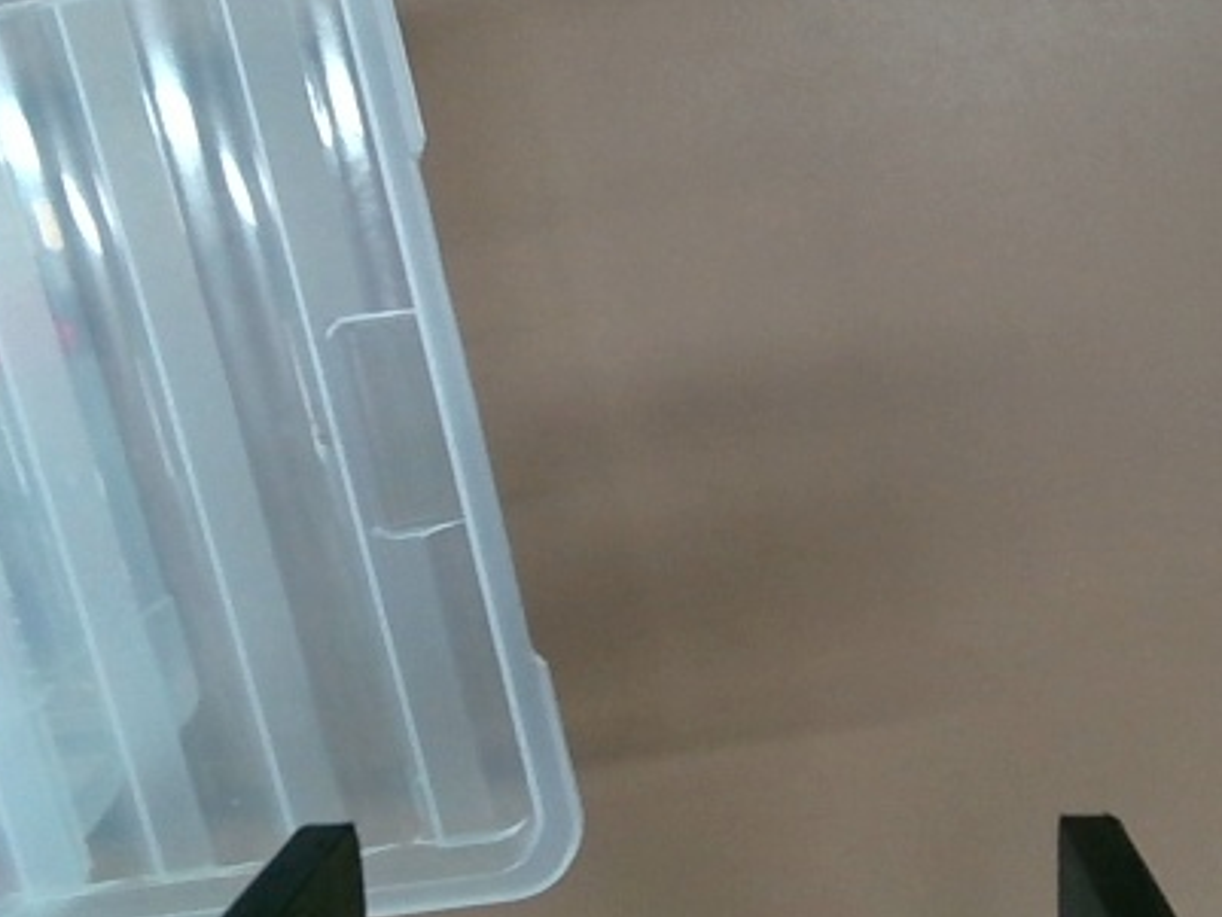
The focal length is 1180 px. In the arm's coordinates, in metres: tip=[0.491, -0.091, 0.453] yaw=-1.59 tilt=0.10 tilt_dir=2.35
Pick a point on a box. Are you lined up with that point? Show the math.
Box: at (163, 595)
Spot straight below the gripper: (820, 363)
Gap right in the picture ≈ -0.262 m
Gap up in the picture ≈ -0.069 m
Picture right, in the arm's axes = (cos(yaw), sin(yaw)) = (cos(-1.59), sin(-1.59)) = (-0.019, -1.000)
Picture up, in the arm's axes = (-sin(yaw), cos(yaw)) = (1.000, -0.019)
Move = gap right × picture right + gap up × picture up = -0.262 × (-0.019, -1.000) + (-0.069) × (1.000, -0.019) = (-0.064, 0.263) m
New position = tip + move = (0.491, -0.091) + (-0.064, 0.263) = (0.427, 0.172) m
Distance to move = √((-0.064)² + 0.263²) = 0.271 m
Lined up (within 0.02 m)? 0.271 ≥ 0.02, so no
